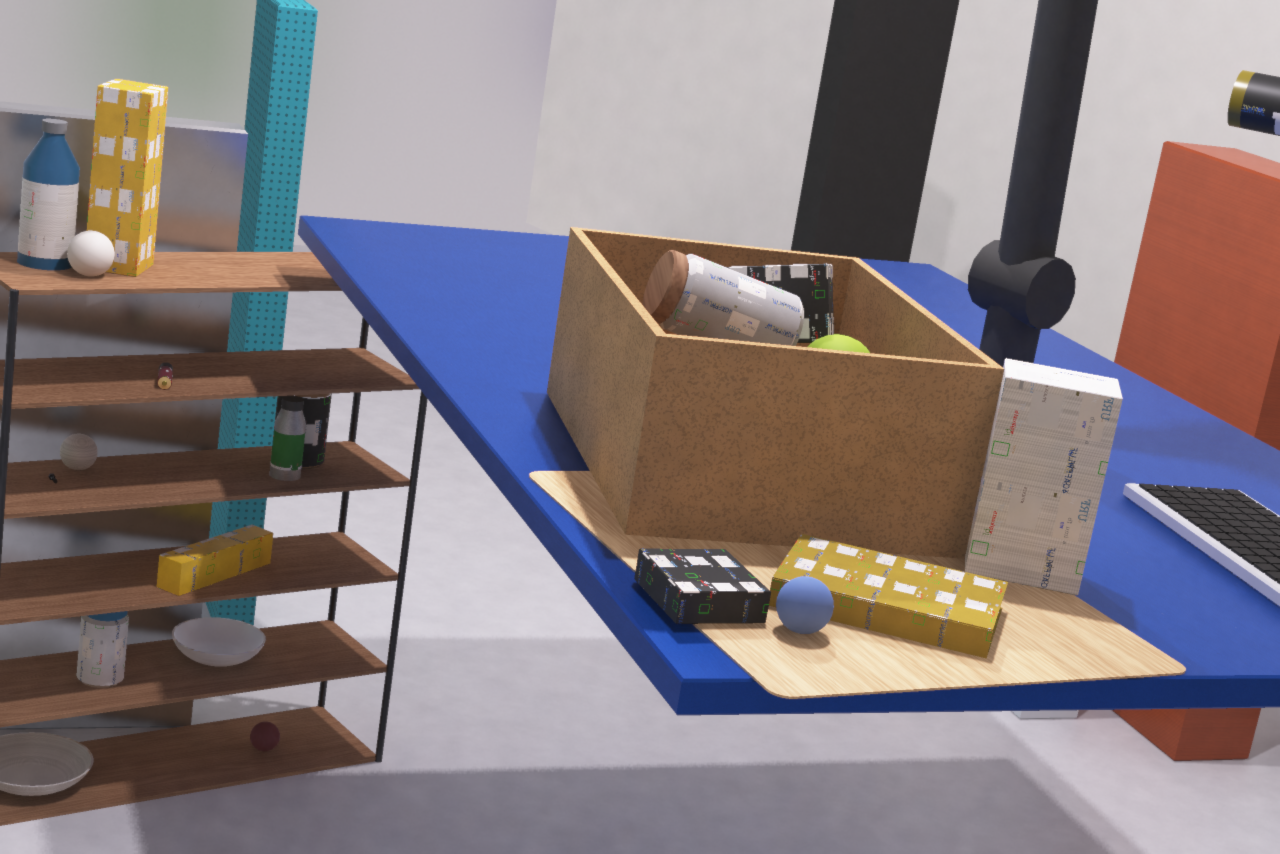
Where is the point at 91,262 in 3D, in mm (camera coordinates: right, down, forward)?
(-677, -203, 2508)

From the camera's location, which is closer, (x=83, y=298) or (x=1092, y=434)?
(x=1092, y=434)

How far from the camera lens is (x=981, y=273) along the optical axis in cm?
213.1

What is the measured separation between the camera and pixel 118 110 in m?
2.510

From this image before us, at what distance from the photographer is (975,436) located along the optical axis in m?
1.707

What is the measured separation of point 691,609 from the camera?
1.498 m

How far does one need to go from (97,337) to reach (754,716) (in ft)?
4.067

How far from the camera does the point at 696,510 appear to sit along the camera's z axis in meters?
1.675

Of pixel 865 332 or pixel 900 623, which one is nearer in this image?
pixel 900 623

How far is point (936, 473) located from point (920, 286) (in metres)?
1.174

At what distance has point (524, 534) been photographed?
13.110ft

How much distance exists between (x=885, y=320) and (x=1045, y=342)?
2.413 feet

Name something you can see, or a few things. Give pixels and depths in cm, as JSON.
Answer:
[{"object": "ball", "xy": [804, 605], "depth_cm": 149.3}, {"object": "jar", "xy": [720, 302], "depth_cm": 179.0}]

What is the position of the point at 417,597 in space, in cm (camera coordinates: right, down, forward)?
(-39.4, 30.2, 360.2)

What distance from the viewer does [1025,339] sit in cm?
212.6

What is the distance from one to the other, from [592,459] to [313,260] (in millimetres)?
1103

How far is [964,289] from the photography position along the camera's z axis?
2.878 m

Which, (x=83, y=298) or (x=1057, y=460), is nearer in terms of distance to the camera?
(x=1057, y=460)
